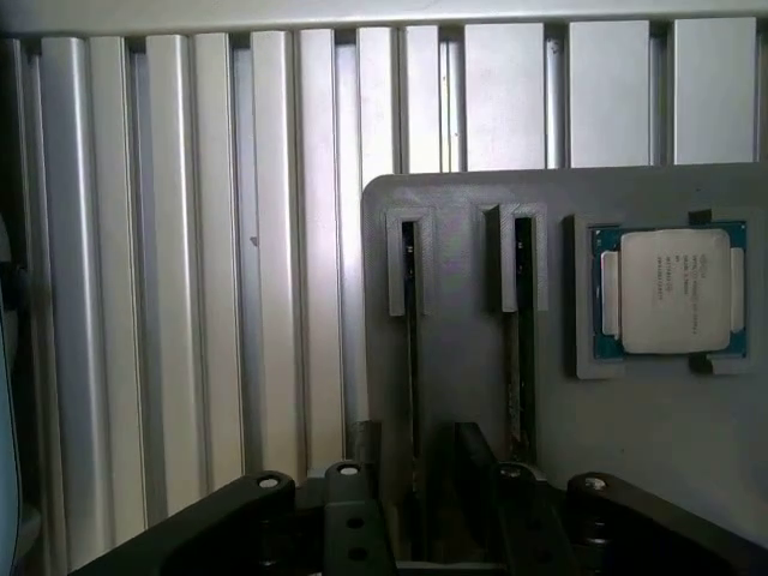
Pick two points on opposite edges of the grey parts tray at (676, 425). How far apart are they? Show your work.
Real size ≈ 11.6 cm
Edge pixels: (565, 171), (565, 481)
Size in the image = 481 - 171 = 310 px
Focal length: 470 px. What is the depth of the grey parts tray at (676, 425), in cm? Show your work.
Distance from the camera = focal length · real size / size in the image = 470 · 11.6 / 310 = 17.6 cm
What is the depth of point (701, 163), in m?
0.177
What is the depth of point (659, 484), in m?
0.176
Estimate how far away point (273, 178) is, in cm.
18.1
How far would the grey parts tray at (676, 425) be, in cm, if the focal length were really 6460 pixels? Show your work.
Distance from the camera = focal length · real size / size in the image = 6460 · 11.6 / 310 = 241.7 cm
